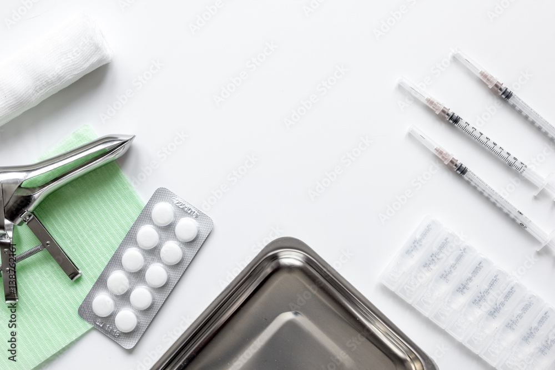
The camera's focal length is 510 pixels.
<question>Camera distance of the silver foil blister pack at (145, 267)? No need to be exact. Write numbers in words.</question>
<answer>thirty-two centimetres</answer>
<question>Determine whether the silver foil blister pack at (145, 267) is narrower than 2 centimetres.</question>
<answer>no</answer>
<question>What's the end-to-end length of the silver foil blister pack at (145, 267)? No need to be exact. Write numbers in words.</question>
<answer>ten centimetres</answer>
